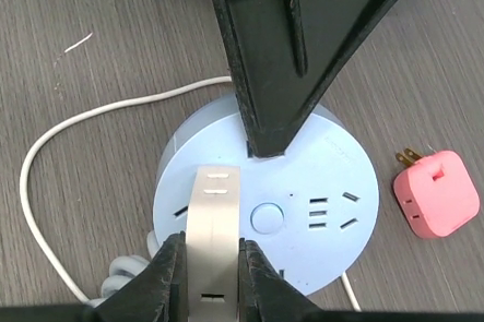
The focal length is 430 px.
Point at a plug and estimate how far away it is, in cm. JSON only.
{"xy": [437, 198], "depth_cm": 31.6}
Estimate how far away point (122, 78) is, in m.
0.280
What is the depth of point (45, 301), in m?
0.224
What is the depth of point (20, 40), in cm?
26.4
